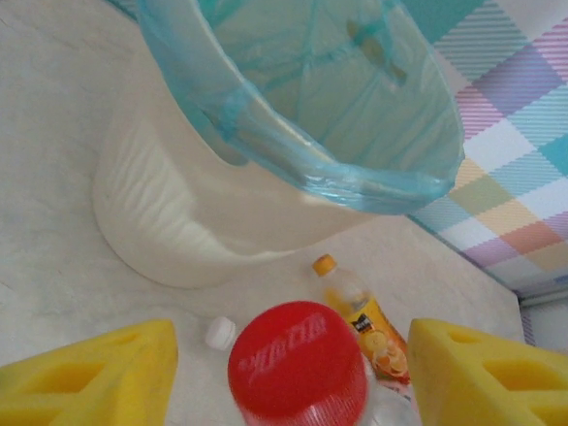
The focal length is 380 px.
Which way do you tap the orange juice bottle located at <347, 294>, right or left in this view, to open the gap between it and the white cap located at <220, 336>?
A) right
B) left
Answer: A
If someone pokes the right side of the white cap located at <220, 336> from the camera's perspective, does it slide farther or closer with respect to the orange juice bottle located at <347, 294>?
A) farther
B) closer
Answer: A
